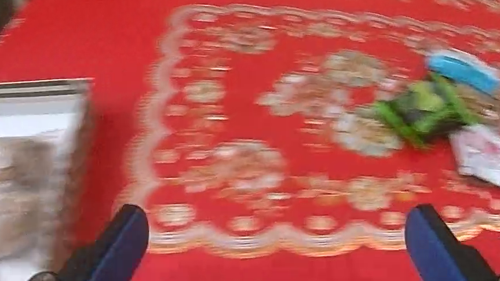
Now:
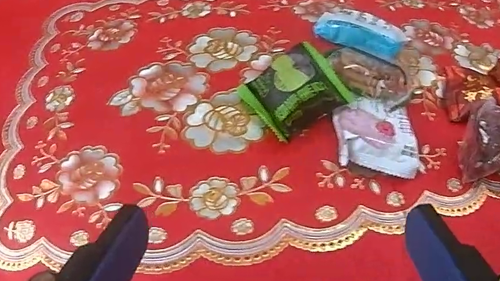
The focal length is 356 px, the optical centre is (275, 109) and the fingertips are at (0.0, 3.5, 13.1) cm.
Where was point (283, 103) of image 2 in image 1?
[420, 120]
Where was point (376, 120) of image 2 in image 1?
[487, 141]
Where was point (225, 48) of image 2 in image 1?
[357, 68]
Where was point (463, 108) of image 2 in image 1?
out of view
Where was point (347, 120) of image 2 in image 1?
[468, 138]
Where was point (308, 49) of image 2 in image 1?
[435, 78]
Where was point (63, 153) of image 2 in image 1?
[215, 143]
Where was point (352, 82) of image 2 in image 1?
[470, 109]
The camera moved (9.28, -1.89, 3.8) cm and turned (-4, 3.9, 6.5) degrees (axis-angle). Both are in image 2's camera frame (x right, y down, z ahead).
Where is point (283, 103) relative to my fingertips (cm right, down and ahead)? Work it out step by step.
Same point in image 1: (420, 120)
Lens distortion: too large to triangulate
Estimated depth ≈ 23.3 cm
Right of the camera = (x − centre x) × depth / focal length = (283 − 275) × 23.3 / 356 = 0.5 cm
Down from the camera = (y − centre y) × depth / focal length = (103 − 109) × 23.3 / 356 = -0.4 cm
Offset = (right, down, depth) − fingertips = (0.5, -0.4, 23.3) − (0.0, 3.5, 13.1) = (0.5, -3.9, 10.2) cm
Is that point where the fingertips would close? no
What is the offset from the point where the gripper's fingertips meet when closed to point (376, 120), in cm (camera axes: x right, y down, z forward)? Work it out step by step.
Same point in image 1: (487, 141)
Lens distortion: too large to triangulate
Estimated depth ≈ 23.5 cm
Right of the camera ≈ 6.9 cm
Down from the camera ≈ 0.7 cm
Offset = (right, down, depth) − fingertips = (6.9, 0.7, 23.5) − (0.0, 3.5, 13.1) = (6.9, -2.8, 10.4) cm
Is that point where the fingertips would close? no
